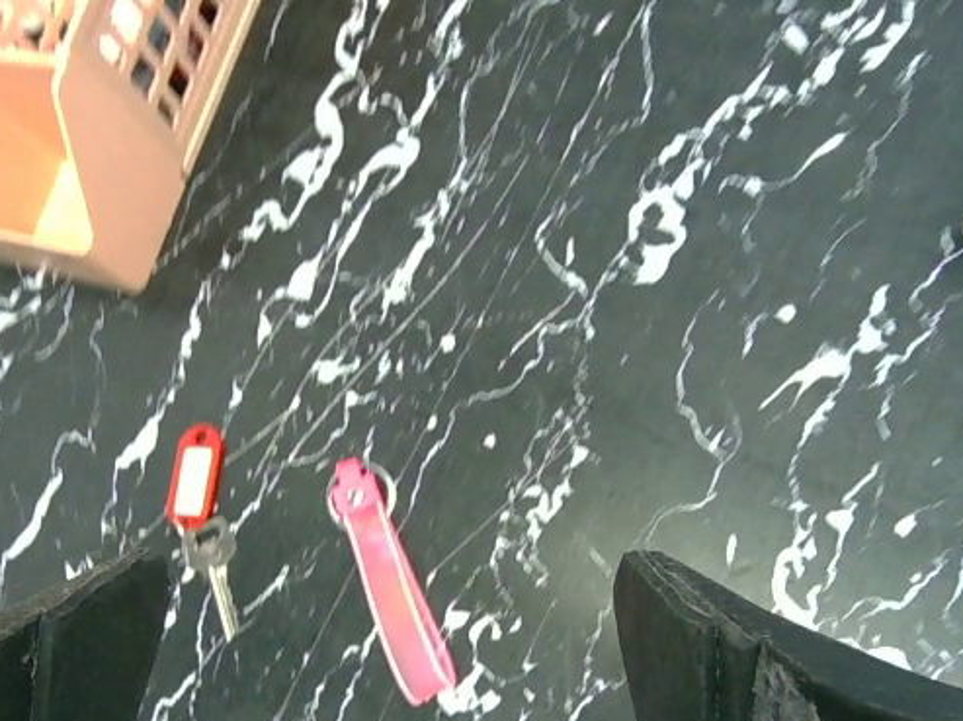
If the pink tag at column 415, row 645 shifted slightly left in the frame, would the horizontal distance between the pink tag at column 415, row 645 and the red-headed key at column 202, row 448 shrink?
A) yes
B) no
-> A) yes
If the photo were rotated 90 degrees counterclockwise, would the pink tag at column 415, row 645 appear below or above the red-headed key at column 202, row 448?
A) below
B) above
-> B) above
